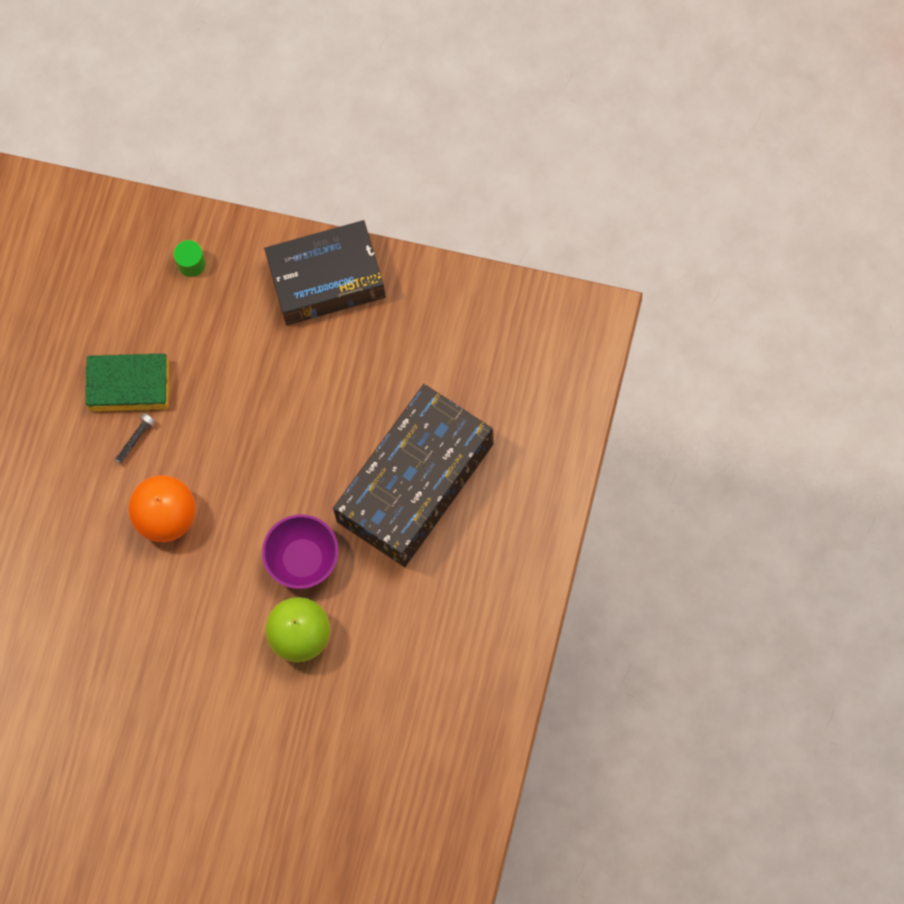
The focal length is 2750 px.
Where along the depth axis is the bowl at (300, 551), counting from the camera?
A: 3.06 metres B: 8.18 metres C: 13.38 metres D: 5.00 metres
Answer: A
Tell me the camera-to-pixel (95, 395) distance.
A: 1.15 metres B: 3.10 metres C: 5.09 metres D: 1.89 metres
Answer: B
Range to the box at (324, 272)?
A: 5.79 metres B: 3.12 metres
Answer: B
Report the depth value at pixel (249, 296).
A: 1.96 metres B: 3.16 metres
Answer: B
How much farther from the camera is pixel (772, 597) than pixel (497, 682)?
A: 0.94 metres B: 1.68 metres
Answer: A
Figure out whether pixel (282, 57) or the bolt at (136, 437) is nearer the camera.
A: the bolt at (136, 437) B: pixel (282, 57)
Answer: A
